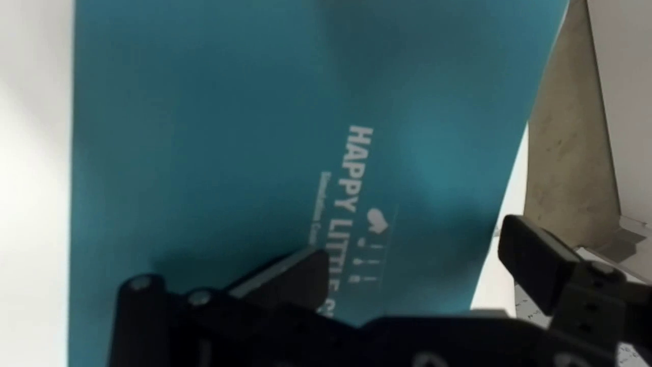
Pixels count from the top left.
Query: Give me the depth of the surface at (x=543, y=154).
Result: Looks like 130.1cm.
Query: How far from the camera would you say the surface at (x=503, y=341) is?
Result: It's roughly 8.8cm from the lens.
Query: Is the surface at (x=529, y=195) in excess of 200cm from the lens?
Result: no
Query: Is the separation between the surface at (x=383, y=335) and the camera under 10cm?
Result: yes
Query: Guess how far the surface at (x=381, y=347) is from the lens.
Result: It's 7.7cm away.
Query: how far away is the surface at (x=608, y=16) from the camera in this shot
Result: Approximately 113.6cm.
